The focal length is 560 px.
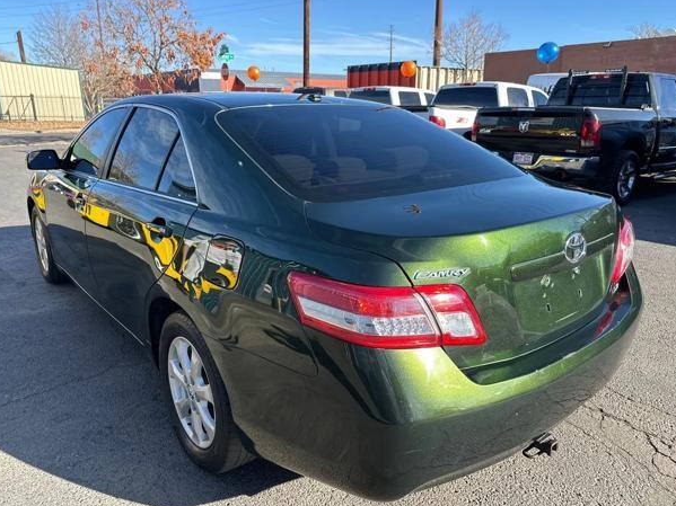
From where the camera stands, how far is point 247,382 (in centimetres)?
202

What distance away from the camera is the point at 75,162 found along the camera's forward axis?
3936 mm

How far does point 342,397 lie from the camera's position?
1705mm

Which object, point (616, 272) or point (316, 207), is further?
point (616, 272)

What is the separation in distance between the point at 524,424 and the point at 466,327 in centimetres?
44

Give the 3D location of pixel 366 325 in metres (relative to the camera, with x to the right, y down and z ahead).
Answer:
(0.08, 0.22, 1.67)

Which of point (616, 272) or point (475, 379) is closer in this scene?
point (475, 379)

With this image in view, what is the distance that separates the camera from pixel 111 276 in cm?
317

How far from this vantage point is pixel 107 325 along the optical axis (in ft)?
13.4

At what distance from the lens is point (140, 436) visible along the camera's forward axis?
2763 mm

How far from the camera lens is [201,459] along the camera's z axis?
7.99 feet

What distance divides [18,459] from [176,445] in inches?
28.6

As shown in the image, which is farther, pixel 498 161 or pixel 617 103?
pixel 617 103

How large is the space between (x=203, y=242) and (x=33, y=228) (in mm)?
3669

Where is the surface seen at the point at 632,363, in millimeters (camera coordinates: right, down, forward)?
(1821, 684, 3470)

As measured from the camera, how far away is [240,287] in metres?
2.01

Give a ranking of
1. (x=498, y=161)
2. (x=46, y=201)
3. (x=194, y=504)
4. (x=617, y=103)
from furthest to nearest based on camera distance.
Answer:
(x=617, y=103)
(x=46, y=201)
(x=498, y=161)
(x=194, y=504)

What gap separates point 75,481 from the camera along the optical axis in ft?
8.02

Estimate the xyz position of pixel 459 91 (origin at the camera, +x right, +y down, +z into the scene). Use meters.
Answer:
(2.62, -3.47, 12.07)

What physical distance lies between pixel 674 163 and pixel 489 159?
7.97 m

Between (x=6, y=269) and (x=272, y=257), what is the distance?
471cm

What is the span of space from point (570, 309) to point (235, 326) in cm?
128

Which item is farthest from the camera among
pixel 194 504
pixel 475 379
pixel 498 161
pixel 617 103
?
pixel 617 103
